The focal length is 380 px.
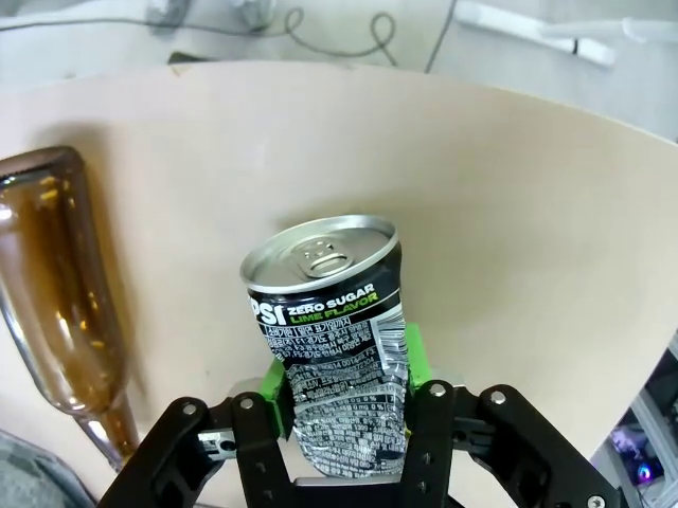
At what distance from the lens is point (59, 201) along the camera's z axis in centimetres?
11.3

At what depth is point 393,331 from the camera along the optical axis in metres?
0.12

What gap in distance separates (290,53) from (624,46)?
0.94 meters

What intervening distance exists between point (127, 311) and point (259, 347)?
69 millimetres

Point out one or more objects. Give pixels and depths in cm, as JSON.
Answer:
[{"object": "dark can", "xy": [328, 318], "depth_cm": 10.9}]

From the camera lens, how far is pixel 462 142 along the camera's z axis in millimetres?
127

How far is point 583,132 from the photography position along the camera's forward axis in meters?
0.12

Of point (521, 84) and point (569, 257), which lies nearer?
point (569, 257)

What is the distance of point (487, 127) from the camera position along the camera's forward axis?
0.12 m

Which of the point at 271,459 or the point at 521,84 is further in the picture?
the point at 521,84

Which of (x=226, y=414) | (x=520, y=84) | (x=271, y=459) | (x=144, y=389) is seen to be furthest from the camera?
(x=520, y=84)

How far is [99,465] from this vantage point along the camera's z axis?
26.2 cm

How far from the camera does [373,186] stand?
136 millimetres

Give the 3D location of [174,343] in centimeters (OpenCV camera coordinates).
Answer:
(-8.2, 4.0, 17.9)

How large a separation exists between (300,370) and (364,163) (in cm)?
7.4

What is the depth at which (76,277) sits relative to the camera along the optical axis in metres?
0.13

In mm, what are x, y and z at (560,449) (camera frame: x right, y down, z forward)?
(56, 47, 79)

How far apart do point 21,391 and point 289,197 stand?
282mm
